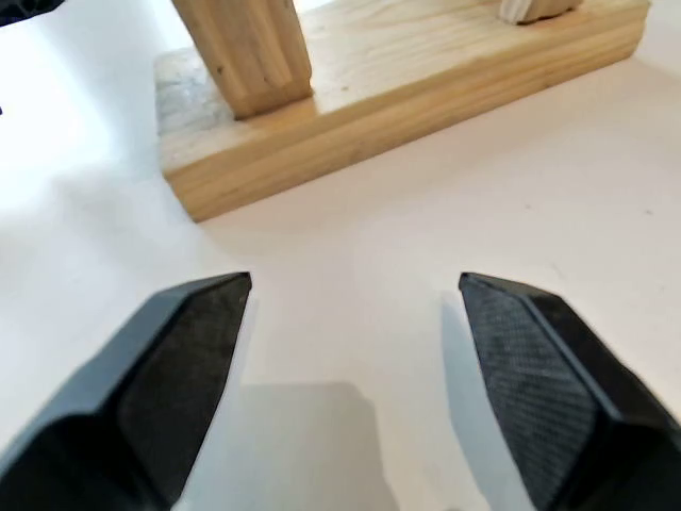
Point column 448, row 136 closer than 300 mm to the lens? yep
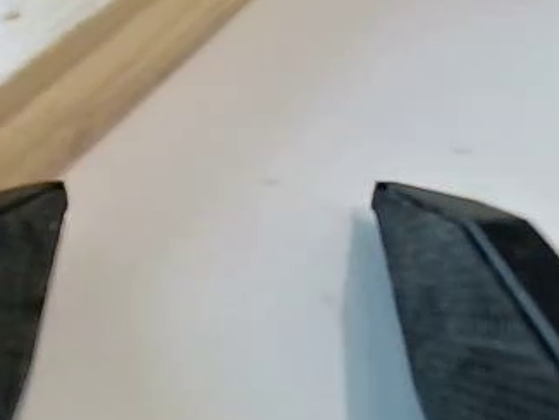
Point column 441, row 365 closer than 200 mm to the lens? yep
